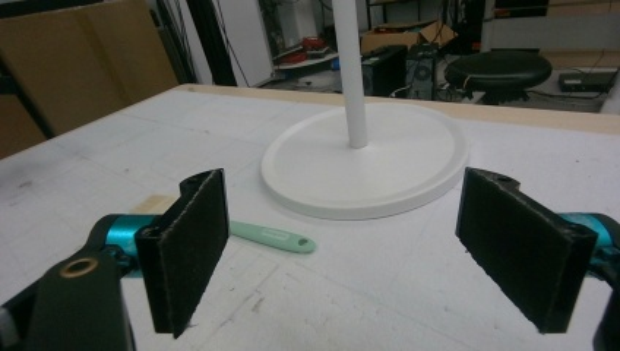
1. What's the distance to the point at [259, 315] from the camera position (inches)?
7.6in, roughly.
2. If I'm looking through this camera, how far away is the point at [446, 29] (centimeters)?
Approximately 207.7cm.
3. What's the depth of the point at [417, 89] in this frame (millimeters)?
It's about 1696mm away.
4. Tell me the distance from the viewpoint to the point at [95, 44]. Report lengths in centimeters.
Depth: 137.2cm.
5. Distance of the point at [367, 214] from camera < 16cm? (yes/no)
no
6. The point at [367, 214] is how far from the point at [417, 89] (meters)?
It comes to 1.620m.
